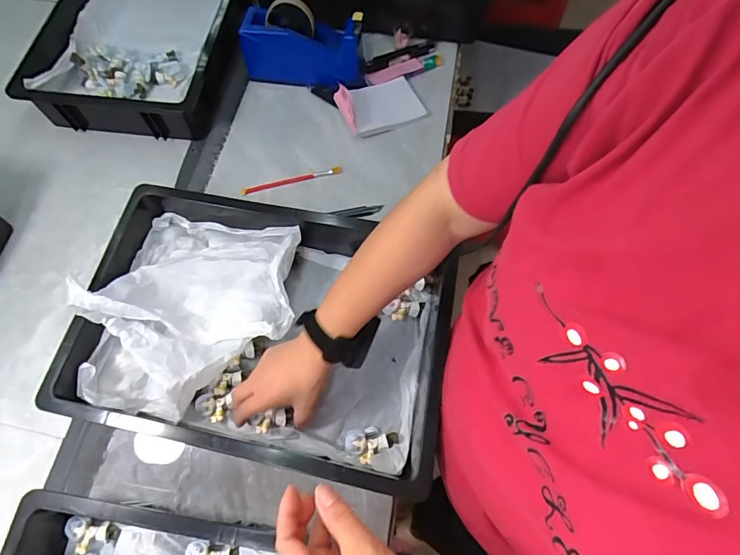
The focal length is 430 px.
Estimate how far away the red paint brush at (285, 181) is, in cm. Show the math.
Edges: (240, 193), (341, 169)
Actual size across the view ≈ 16.7 cm
Size in the image = √((341 − 240)² + (193 − 169)²) = 104 px
Distance = focal length × actual size / size in the image = 430 × 16.7 / 104 = 69.0 cm
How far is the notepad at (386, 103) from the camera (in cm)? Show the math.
Edges: (341, 115), (416, 93)
Actual size across the view ≈ 12.8 cm
Size in the image = √((416 − 341)² + (115 − 93)²) = 78 px
Distance = focal length × actual size / size in the image = 430 × 12.8 / 78 = 70.6 cm
